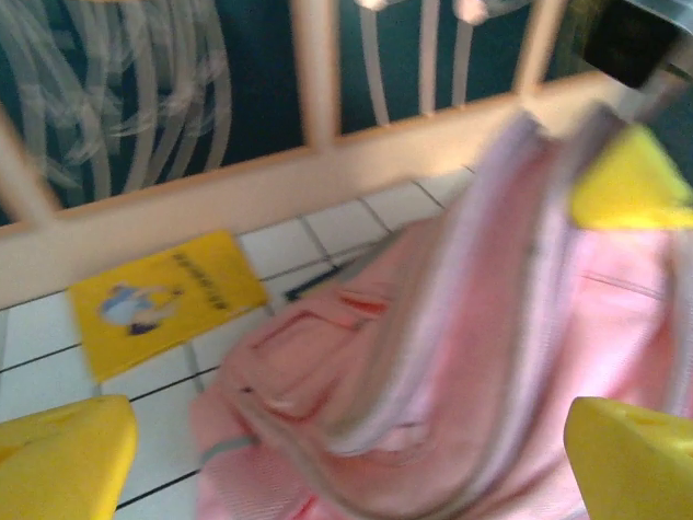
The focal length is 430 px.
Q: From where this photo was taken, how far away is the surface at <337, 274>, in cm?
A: 56.2
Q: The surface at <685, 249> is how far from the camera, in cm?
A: 16.7
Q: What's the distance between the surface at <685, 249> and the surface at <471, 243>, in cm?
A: 8.0
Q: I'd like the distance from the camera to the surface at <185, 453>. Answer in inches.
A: 15.8
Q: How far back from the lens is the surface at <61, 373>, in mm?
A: 464
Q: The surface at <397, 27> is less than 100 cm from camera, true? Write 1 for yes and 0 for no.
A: 1
